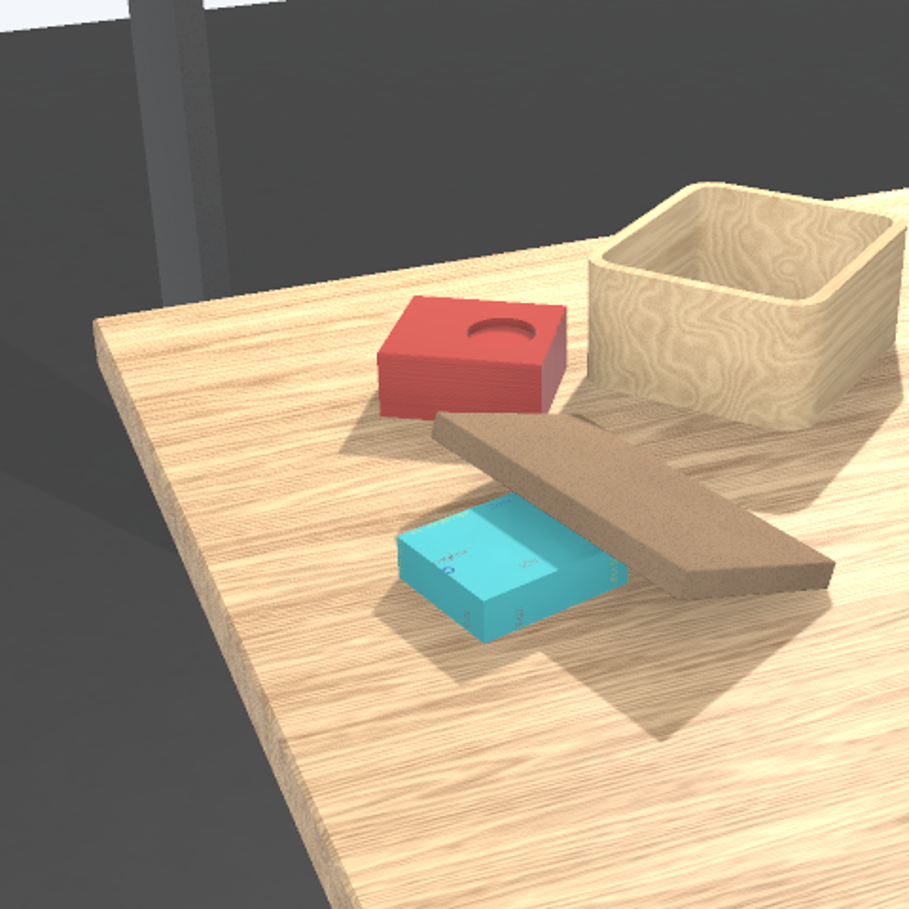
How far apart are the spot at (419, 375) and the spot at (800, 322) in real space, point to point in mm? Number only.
177
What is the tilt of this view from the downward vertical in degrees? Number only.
62
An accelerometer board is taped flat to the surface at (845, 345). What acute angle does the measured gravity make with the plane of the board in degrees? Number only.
0
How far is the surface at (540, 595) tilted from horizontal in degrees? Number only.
90
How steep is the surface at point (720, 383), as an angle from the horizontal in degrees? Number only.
90
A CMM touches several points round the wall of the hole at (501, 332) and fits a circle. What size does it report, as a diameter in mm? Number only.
34
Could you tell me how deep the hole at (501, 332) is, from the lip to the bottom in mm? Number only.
5
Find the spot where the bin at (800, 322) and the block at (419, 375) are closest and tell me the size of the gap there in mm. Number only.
11
